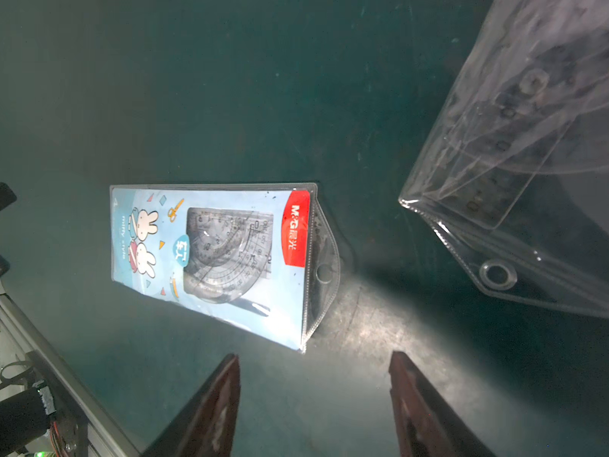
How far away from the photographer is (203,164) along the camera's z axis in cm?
18.4

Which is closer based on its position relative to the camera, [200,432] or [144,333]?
[200,432]

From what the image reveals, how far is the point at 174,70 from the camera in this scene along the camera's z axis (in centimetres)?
19.3

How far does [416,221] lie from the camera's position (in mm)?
113

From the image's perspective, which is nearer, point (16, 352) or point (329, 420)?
point (329, 420)

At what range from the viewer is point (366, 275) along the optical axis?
12.7 centimetres

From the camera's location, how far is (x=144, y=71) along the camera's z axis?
214 millimetres

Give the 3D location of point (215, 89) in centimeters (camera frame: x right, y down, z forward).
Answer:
(-6.0, -8.8, 17.2)

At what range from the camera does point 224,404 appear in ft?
0.255

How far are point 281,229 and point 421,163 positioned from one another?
0.078 metres

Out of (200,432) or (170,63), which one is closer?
(200,432)

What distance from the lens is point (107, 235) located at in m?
0.271

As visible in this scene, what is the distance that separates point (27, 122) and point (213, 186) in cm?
40.9

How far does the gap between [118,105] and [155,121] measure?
6.3 centimetres

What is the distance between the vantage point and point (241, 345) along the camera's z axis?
0.178 metres

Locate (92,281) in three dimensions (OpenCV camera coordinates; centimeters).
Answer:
(-24.2, 5.6, 30.0)

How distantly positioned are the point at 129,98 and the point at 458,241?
0.276 meters
